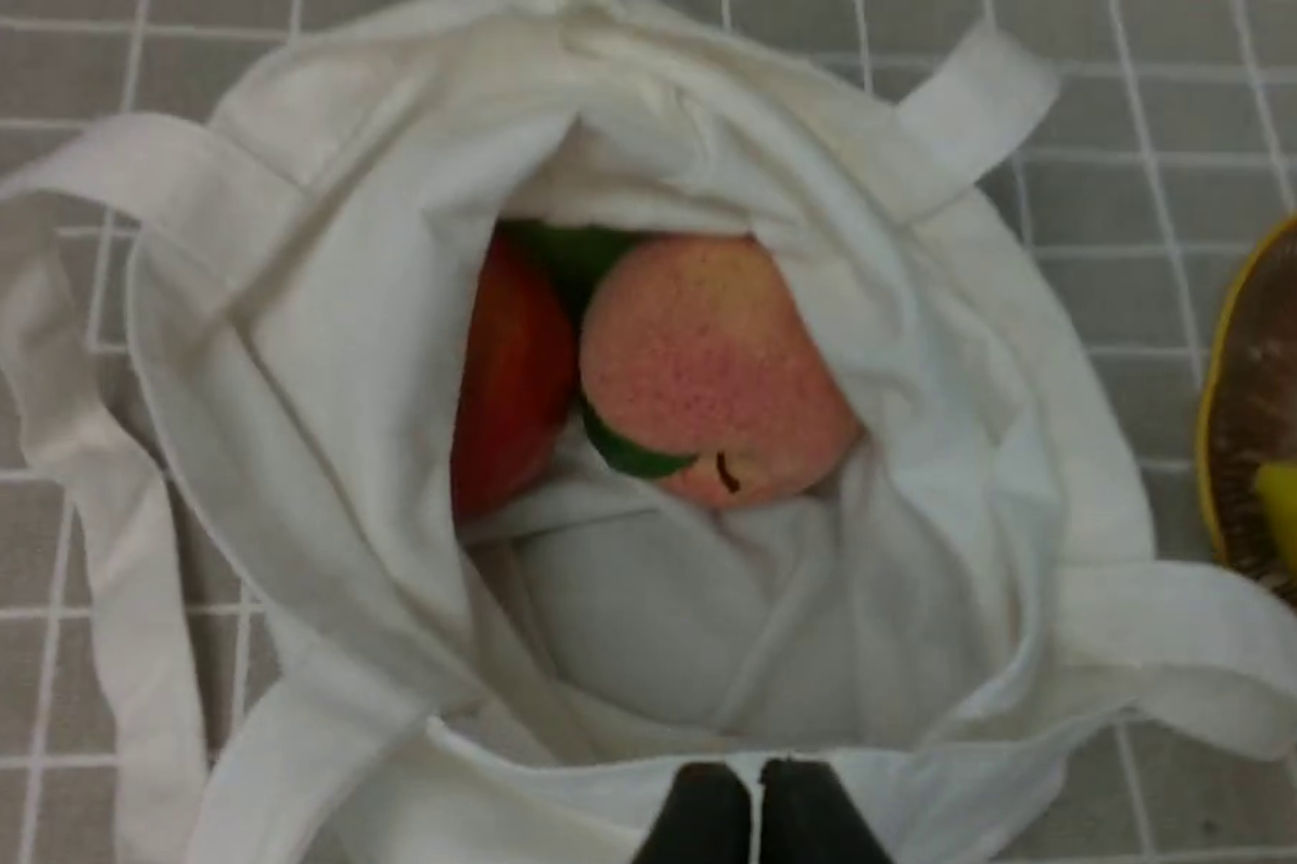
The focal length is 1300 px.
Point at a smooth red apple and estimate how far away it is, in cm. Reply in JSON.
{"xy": [517, 398], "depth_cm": 30.2}
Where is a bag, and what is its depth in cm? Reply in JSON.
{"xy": [908, 625], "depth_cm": 33.7}
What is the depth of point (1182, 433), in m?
0.42
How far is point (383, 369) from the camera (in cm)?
26.1
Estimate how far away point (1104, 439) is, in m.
0.29
